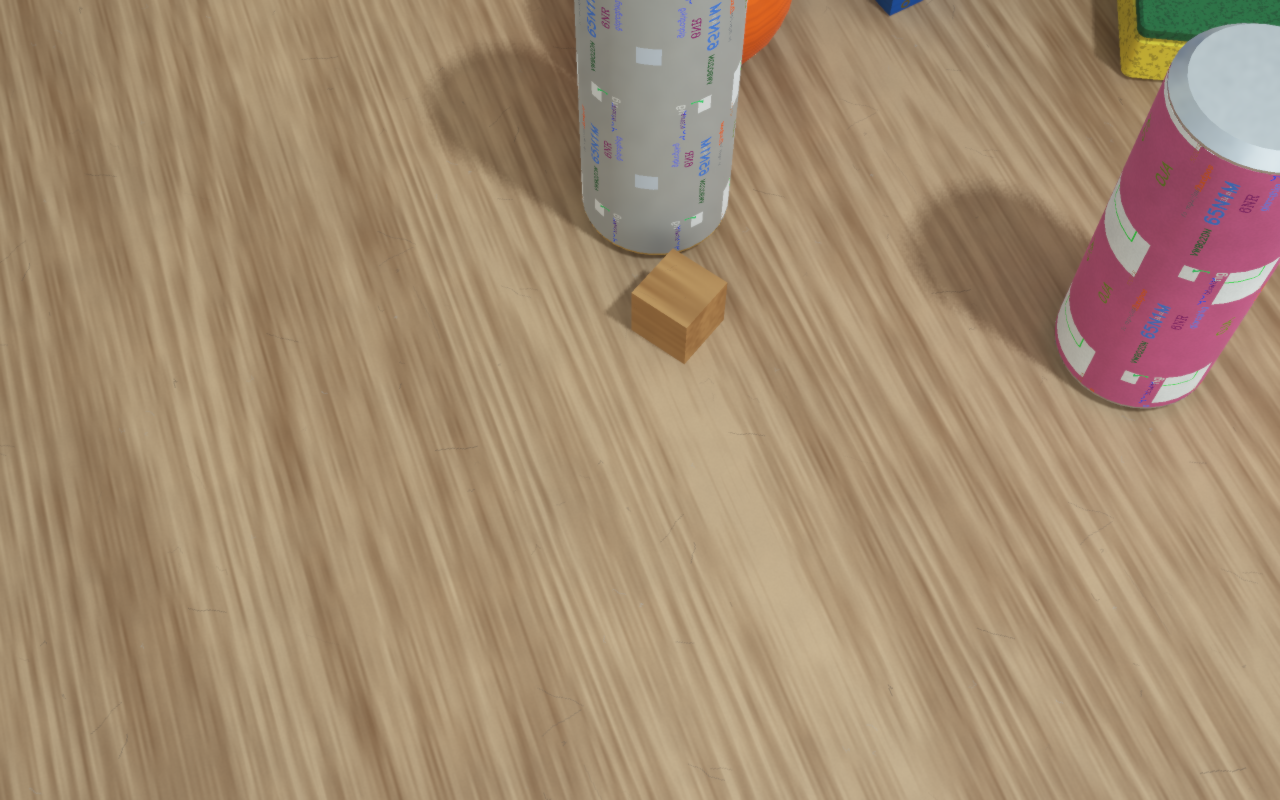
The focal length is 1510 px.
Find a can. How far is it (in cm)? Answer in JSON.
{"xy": [1183, 227], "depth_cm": 42.7}
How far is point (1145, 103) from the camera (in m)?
0.578
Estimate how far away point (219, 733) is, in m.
0.453
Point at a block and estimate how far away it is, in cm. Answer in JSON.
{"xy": [678, 305], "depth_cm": 50.3}
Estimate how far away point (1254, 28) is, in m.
0.417
